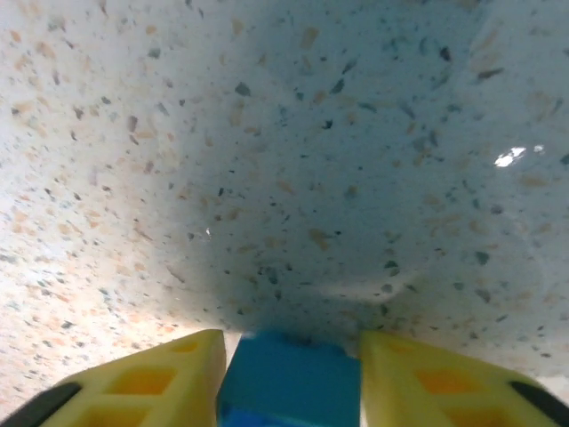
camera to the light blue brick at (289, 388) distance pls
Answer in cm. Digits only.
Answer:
8.3
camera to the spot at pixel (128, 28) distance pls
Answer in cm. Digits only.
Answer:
6.3
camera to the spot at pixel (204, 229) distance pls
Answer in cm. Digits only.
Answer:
8.3
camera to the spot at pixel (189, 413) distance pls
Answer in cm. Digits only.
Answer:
6.2
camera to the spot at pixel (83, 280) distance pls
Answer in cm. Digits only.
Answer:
10.3
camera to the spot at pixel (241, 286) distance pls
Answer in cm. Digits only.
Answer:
9.0
